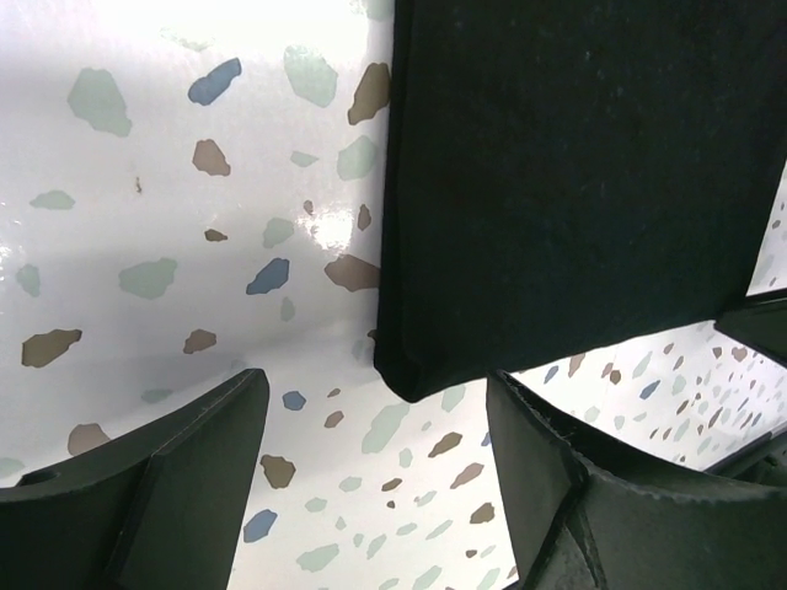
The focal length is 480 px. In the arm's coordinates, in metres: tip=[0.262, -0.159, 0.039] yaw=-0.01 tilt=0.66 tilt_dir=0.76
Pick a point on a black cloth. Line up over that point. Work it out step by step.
Black cloth: pixel (588, 148)
Going straight down, the gripper lands at: (336, 337)
Gap right in the picture ≈ 0.104 m
Gap up in the picture ≈ 0.063 m
Picture right, in the arm's axes = (cos(yaw), sin(yaw)) = (cos(-0.01), sin(-0.01)) = (1.000, -0.010)
Picture up, in the arm's axes = (-sin(yaw), cos(yaw)) = (0.010, 1.000)
Move = gap right · picture right + gap up · picture up = 0.104 · (1.000, -0.010) + 0.063 · (0.010, 1.000) = (0.105, 0.062) m
New position = tip + move = (0.262, -0.159) + (0.105, 0.062) = (0.367, -0.097) m
Distance to move = √(0.105² + 0.062²) = 0.122 m
Lined up before the move (within 0.02 m)? 0.122 ≥ 0.02, so no
